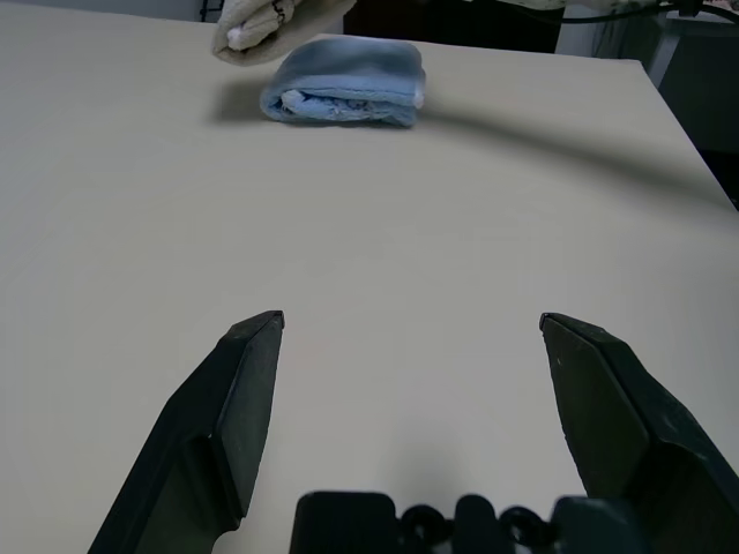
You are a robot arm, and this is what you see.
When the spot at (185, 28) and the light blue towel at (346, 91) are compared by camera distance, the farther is the spot at (185, 28).
